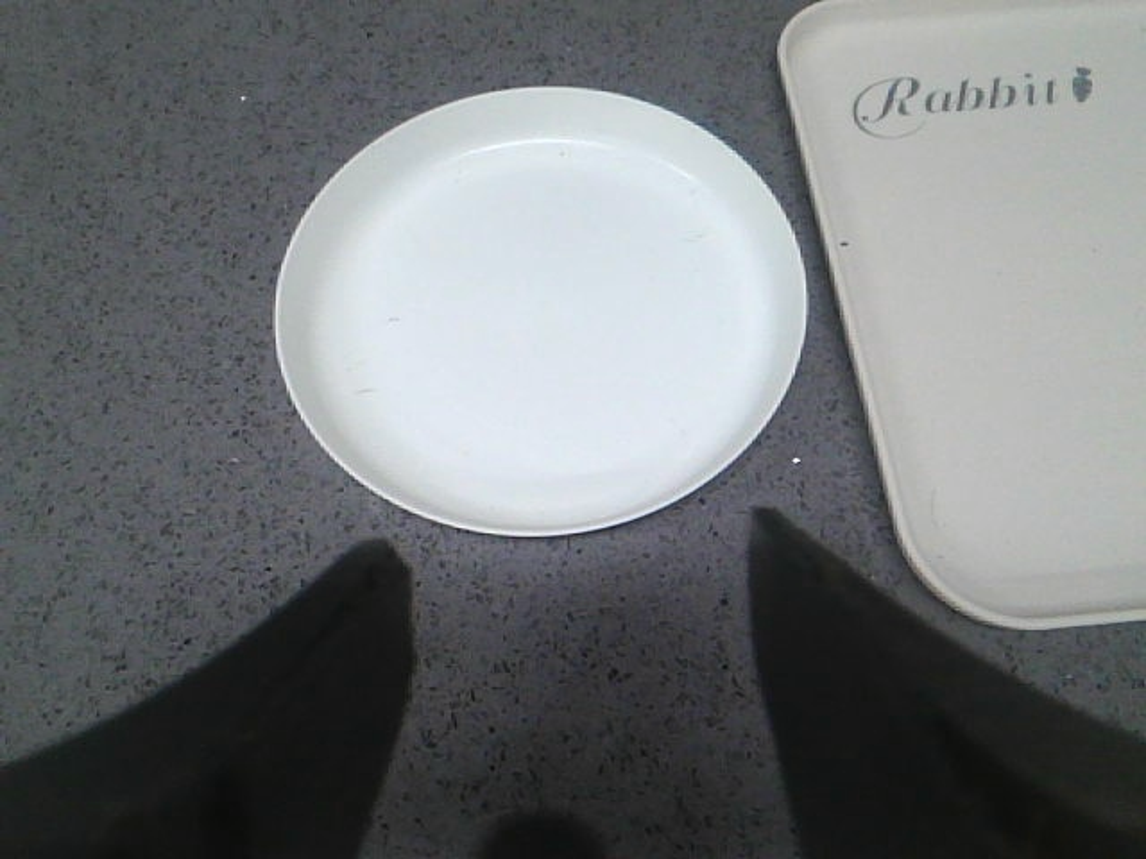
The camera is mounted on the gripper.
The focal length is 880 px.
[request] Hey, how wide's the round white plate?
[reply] Width-wise, the round white plate comes in at 18.5 centimetres.
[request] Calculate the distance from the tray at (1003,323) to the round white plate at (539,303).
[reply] Taking depth into account, the tray and the round white plate are 16.6 centimetres apart.
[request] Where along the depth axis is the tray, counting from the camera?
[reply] The picture puts the tray at a depth of 31.5 centimetres.
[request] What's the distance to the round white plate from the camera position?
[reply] From the look of it, the round white plate is 32.8 centimetres from the camera.
